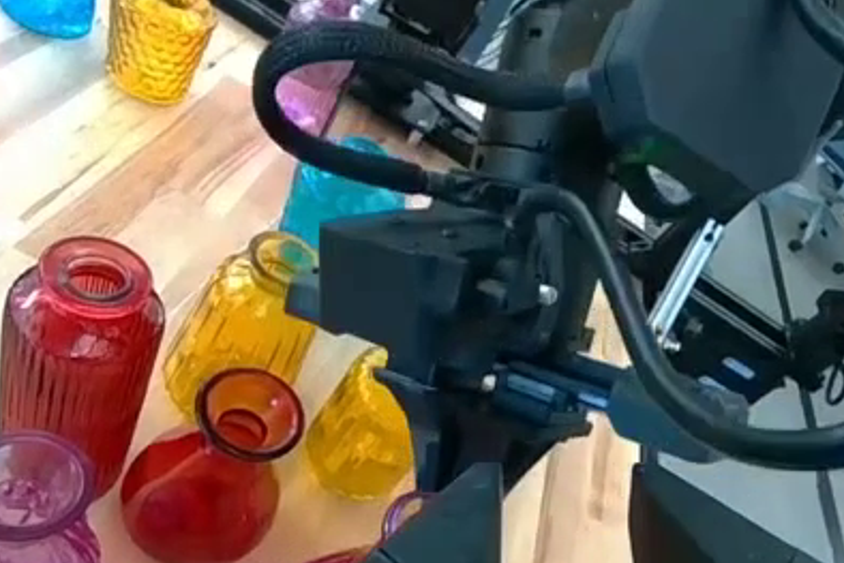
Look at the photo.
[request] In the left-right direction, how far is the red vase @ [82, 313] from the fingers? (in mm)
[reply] left by 163 mm
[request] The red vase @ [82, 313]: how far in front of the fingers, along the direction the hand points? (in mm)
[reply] about 140 mm
